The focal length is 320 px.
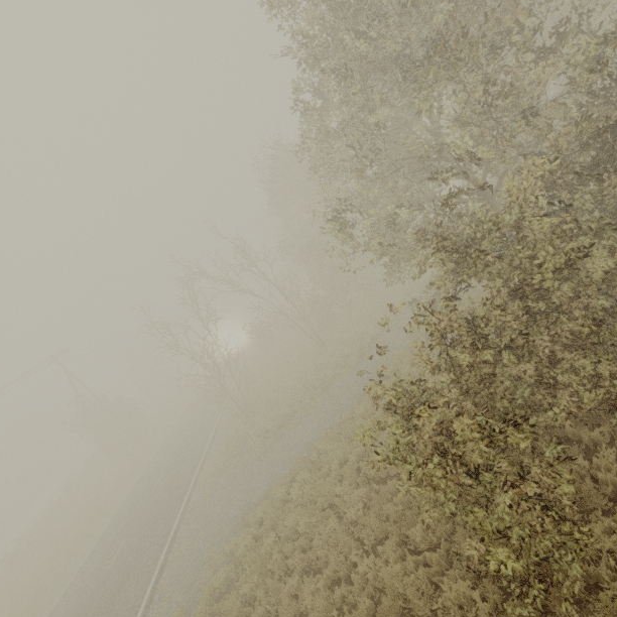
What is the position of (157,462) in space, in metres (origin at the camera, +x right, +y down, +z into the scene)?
(-10.98, 11.22, 23.71)

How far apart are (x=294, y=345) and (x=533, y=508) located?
24.4 meters

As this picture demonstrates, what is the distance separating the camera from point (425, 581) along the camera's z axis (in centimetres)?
640

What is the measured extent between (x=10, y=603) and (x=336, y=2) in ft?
103

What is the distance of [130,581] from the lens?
1263cm

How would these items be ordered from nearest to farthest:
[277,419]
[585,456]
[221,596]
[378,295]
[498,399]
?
[498,399] → [585,456] → [221,596] → [277,419] → [378,295]

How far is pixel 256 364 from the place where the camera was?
99.0 ft

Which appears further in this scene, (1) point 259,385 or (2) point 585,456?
(1) point 259,385

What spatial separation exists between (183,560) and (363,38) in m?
17.3

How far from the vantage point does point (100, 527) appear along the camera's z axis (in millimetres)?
20491

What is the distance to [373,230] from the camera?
1036 centimetres

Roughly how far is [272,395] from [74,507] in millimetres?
22733

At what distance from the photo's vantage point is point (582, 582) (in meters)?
4.83

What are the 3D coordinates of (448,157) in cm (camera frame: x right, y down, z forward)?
(466, -502, 1068)

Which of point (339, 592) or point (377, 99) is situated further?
point (377, 99)

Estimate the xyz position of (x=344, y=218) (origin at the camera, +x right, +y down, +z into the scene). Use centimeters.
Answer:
(103, -259, 926)

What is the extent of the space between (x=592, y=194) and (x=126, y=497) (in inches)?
1104

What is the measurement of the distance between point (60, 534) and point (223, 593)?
2295 centimetres

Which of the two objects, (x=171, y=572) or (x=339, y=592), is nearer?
(x=339, y=592)

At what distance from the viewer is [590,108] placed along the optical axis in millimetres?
7355

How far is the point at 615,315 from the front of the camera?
682cm

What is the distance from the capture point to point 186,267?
74.9 ft

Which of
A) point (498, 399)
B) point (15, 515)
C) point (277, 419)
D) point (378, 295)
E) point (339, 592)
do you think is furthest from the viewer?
point (15, 515)
